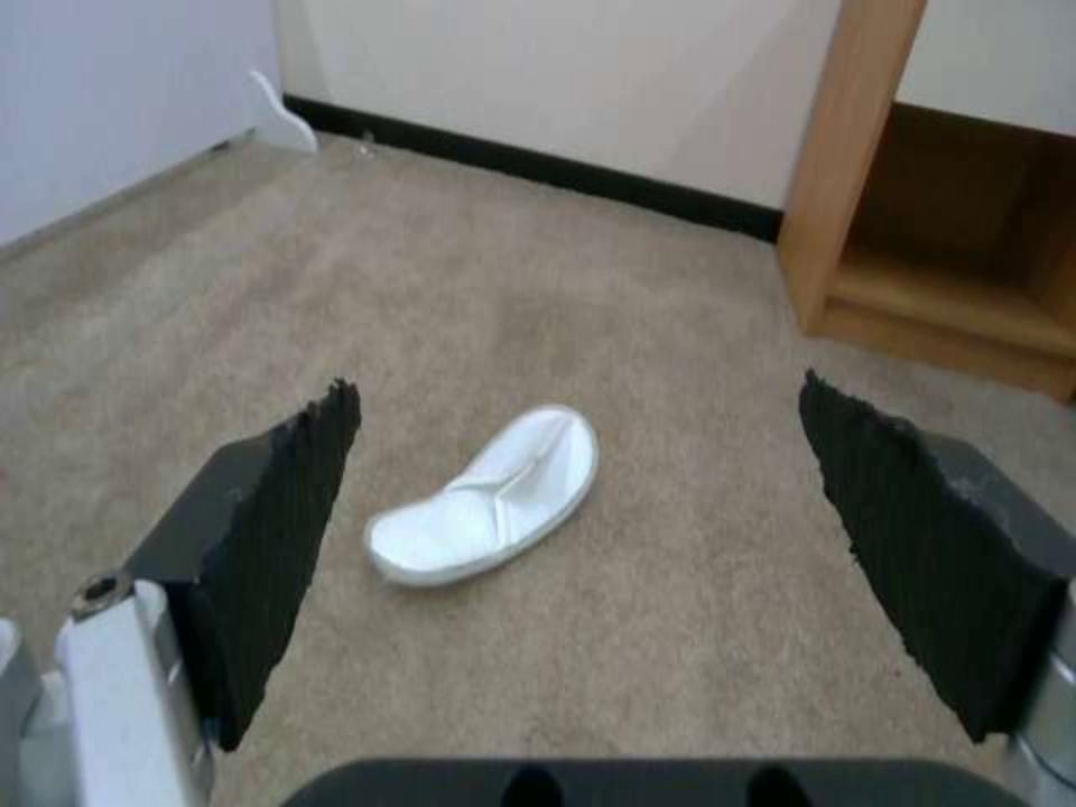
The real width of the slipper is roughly 9.2 centimeters.
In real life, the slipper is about 25.1 centimeters long.
